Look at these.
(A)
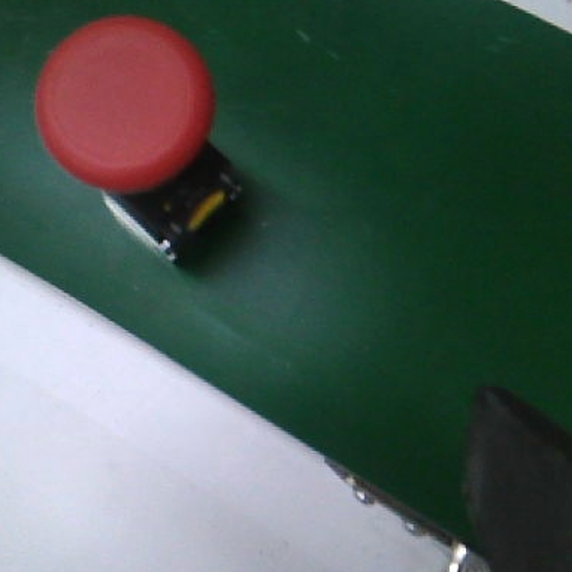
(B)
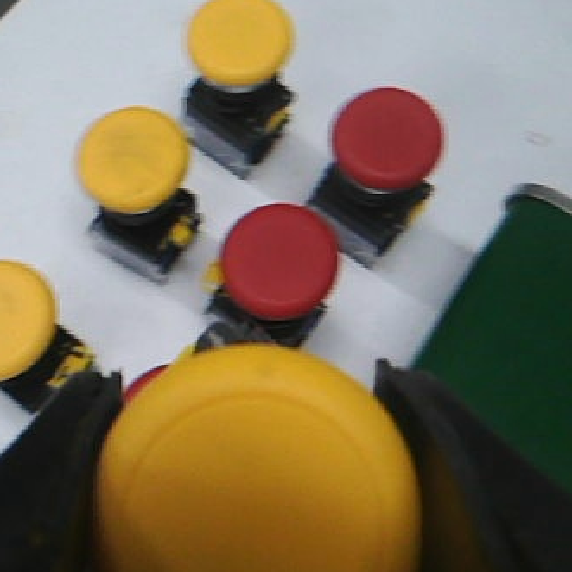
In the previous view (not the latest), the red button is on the left.
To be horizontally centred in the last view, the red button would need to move left.
